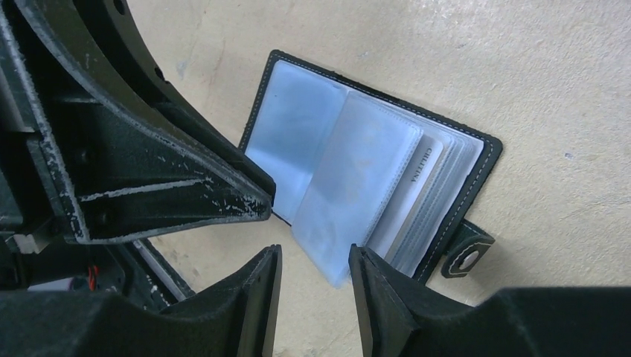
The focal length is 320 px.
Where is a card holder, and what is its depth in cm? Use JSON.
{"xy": [292, 135], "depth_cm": 21.0}
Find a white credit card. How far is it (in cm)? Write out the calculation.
Pixel: (430, 146)
Edges: (394, 190), (415, 201)
Size in the image = sqrt((415 - 394)**2 + (201 - 190)**2) = 24 px
True size ~ 1.1 cm
Depth = focal length * true size / size in the image = 320 * 1.1 / 24 = 14.7 cm
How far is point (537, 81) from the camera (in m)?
0.144
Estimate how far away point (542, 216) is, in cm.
14.4
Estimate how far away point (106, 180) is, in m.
0.135
